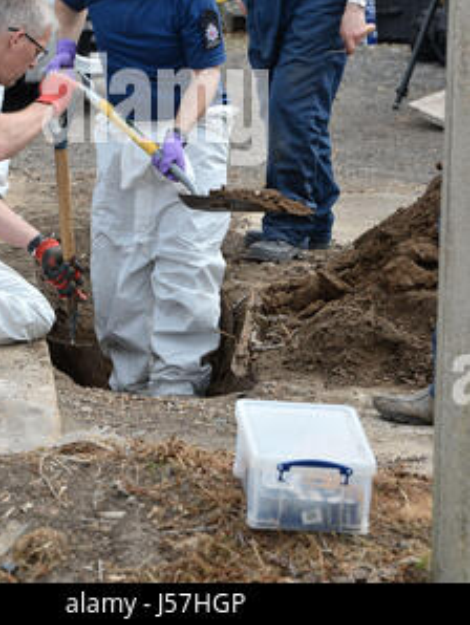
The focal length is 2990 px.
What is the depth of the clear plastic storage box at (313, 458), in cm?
660.2
